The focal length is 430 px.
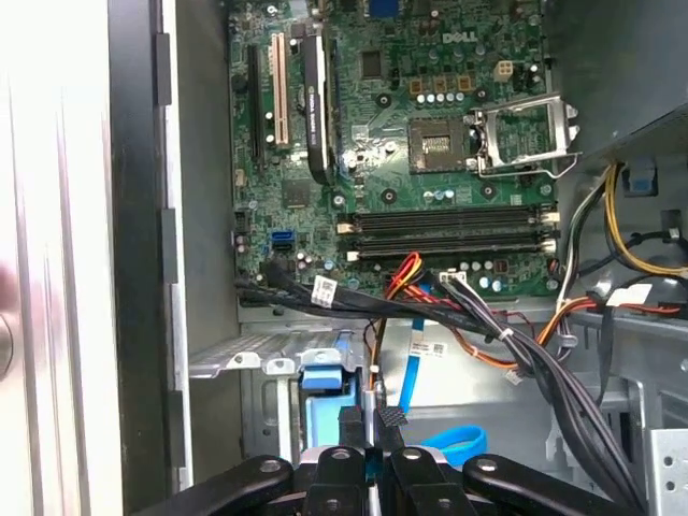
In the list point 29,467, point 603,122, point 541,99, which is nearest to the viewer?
point 603,122

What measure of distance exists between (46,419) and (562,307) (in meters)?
0.42

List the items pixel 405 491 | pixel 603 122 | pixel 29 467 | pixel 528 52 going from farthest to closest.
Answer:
pixel 29 467
pixel 528 52
pixel 603 122
pixel 405 491

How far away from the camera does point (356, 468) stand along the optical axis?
0.11 metres

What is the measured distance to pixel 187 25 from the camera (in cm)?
26.2

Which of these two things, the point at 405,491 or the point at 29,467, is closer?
the point at 405,491

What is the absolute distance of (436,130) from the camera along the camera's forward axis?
325 mm

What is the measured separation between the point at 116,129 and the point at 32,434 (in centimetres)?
31.5

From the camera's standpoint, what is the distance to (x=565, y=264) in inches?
12.60

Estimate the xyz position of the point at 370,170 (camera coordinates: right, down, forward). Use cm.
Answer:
(2.2, -7.1, 32.9)

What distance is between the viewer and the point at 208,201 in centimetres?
27.3

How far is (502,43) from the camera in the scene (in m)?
0.33

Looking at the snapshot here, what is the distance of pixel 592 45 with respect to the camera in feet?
0.90

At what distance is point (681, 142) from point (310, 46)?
9.40 inches

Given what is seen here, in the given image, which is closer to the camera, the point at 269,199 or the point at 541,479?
the point at 541,479

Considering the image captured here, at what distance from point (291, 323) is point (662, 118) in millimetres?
268

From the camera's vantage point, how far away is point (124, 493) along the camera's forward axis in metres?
0.17

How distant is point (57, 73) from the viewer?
35.8 cm

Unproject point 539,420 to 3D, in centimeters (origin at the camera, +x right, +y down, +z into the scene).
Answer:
(15.5, 12.4, 33.3)

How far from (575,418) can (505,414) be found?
4.71 inches

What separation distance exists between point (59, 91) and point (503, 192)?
0.38 m

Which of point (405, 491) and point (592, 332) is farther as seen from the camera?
point (592, 332)

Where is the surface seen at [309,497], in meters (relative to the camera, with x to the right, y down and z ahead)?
(-0.007, 0.049, 0.089)
